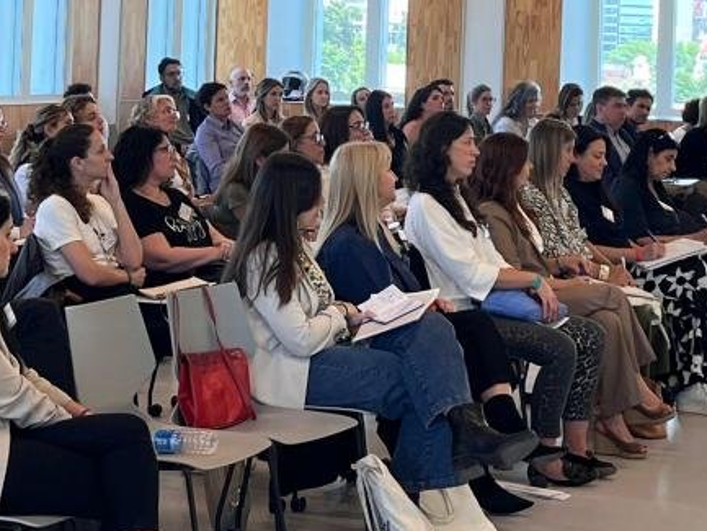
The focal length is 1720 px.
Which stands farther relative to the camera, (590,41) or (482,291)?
(590,41)

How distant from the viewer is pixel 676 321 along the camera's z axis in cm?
722

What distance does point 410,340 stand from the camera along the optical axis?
500 centimetres

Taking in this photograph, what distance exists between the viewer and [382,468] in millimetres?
4721

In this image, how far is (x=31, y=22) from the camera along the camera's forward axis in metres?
12.9

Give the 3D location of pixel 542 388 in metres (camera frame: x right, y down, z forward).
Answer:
(0.64, 0.41, 5.77)

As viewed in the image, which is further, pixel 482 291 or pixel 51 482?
pixel 482 291

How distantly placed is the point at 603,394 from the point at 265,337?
1.73 m

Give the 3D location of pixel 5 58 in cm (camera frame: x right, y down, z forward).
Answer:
(-252, -150, 1256)

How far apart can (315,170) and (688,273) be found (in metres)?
2.77

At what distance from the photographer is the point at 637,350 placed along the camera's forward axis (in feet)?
20.7

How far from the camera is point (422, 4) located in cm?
1587

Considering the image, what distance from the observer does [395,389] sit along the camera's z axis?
16.3 ft

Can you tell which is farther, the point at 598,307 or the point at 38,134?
the point at 38,134

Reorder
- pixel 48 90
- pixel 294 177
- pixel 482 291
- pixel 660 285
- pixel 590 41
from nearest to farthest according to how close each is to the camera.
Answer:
pixel 294 177 < pixel 482 291 < pixel 660 285 < pixel 48 90 < pixel 590 41

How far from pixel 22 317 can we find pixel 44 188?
125 cm

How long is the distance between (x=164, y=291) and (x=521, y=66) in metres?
10.2

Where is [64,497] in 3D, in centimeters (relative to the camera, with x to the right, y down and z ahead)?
(-63, 50, 373)

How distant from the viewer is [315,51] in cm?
1672

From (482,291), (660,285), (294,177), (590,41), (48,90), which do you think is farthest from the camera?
(590,41)

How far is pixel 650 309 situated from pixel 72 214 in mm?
2273

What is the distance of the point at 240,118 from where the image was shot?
12.7m

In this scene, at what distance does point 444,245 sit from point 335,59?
433 inches
